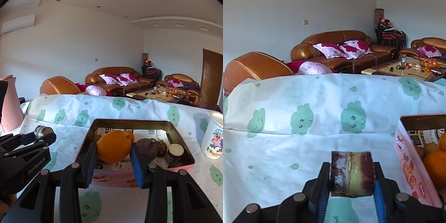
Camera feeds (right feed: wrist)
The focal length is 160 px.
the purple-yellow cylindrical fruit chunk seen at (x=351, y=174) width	0.028 m
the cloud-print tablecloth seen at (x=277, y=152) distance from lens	0.226 m
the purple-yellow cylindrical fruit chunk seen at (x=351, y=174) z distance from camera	0.097 m
